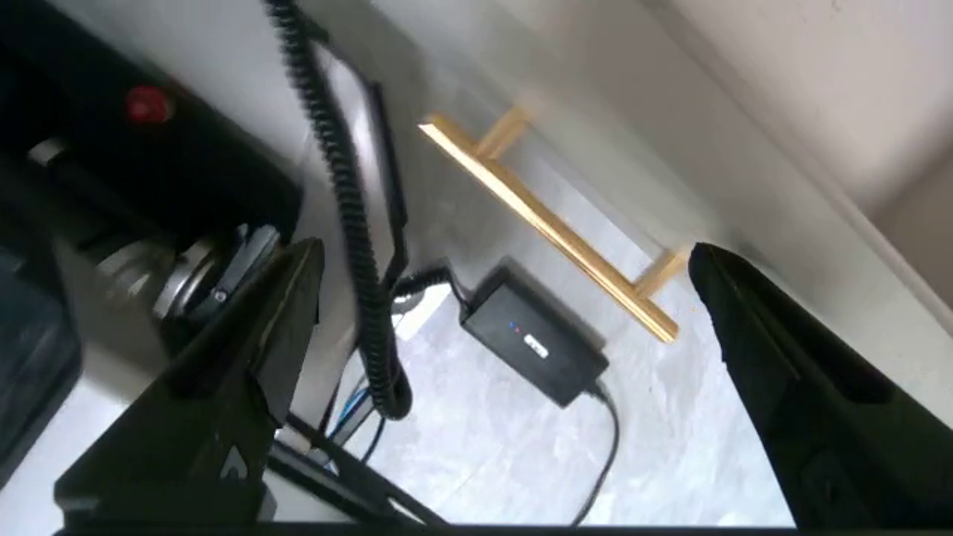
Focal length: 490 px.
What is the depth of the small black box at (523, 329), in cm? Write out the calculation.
Real span: about 21.4 cm
Edge pixels: (477, 291), (589, 384)
Span in the image = sqrt((589 - 477)^2 + (384 - 291)^2) = 146 px
Depth = focal length * real span / span in the image = 490 * 21.4 / 146 = 71.8 cm
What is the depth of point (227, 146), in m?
0.415
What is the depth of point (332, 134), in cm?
37.8
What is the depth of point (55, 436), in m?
0.222
